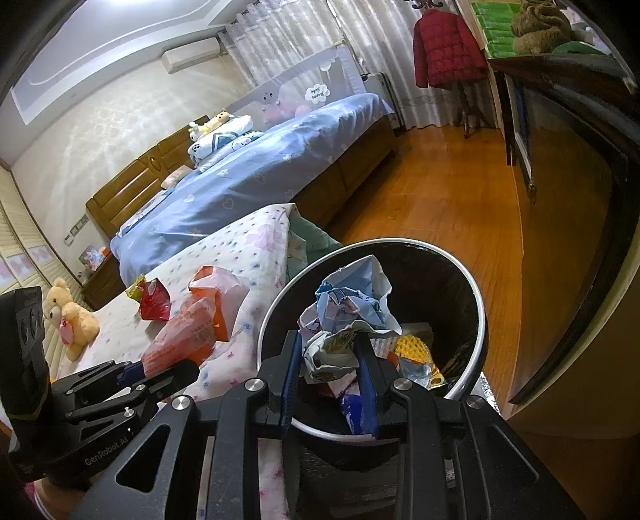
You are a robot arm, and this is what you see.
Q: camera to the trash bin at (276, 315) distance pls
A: Approx. 244 millimetres.
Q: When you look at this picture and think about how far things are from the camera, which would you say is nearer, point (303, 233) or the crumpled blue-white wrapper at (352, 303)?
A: The crumpled blue-white wrapper at (352, 303).
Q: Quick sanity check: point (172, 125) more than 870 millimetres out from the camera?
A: Yes.
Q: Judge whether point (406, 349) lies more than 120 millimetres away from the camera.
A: Yes.
